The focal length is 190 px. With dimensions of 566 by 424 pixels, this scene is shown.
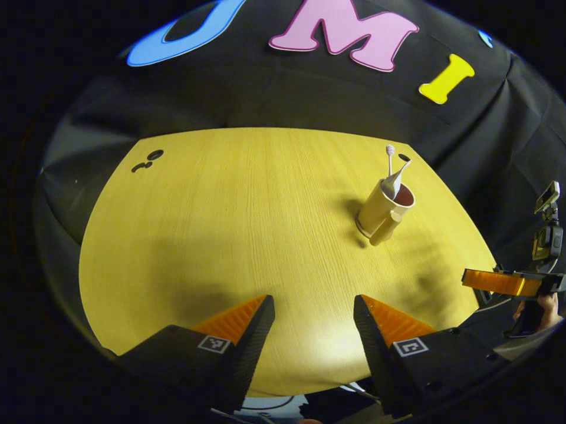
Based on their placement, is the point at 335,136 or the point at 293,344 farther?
the point at 335,136

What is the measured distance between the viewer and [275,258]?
0.29 meters

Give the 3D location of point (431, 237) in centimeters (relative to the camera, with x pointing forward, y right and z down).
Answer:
(34.5, 35.1, 6.8)

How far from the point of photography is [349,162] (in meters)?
0.49

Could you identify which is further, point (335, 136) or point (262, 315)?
point (335, 136)

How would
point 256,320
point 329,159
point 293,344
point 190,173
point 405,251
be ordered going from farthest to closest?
point 329,159 > point 190,173 > point 405,251 > point 293,344 > point 256,320

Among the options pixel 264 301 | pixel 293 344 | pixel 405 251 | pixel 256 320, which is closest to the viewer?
pixel 256 320

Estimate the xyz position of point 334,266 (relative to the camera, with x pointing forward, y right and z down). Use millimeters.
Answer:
(289, 82, 102)

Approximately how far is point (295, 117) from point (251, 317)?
58.4cm

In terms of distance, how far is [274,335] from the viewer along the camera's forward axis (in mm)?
212

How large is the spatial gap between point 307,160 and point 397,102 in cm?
38.3

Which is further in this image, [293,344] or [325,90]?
[325,90]

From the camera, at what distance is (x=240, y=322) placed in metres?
0.10

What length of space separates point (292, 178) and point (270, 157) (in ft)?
0.32

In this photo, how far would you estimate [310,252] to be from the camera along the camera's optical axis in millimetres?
303

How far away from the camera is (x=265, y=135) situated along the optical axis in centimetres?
53.0

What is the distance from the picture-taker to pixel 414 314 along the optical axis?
230mm

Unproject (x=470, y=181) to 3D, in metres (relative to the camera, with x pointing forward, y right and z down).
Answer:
(0.567, 0.894, -0.192)

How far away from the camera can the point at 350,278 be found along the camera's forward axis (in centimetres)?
27.5

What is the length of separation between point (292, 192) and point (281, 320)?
27.5 centimetres

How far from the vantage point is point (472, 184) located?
22.16 inches

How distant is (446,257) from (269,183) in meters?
0.46

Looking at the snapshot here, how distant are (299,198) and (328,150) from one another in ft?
0.79
